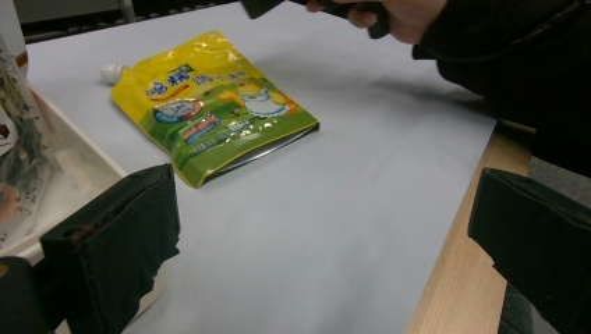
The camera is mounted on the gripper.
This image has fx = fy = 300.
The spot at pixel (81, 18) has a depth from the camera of 64.1 in.
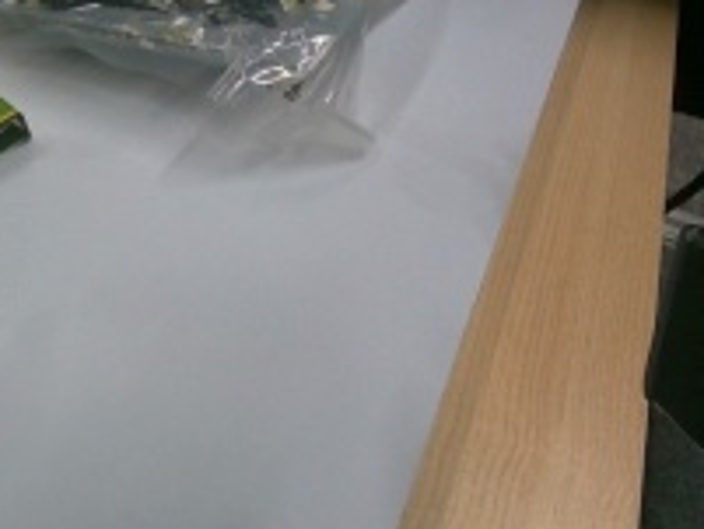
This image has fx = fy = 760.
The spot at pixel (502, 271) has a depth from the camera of 9.7 in.
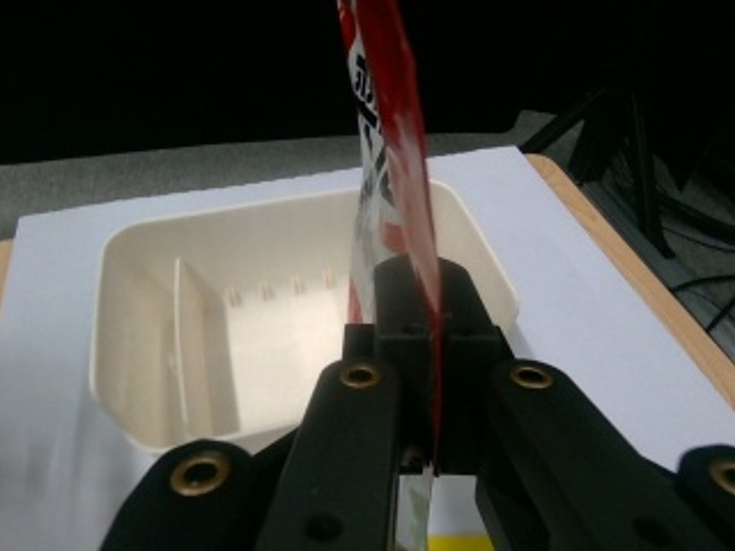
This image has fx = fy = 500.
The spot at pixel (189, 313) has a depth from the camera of 13.3 in.
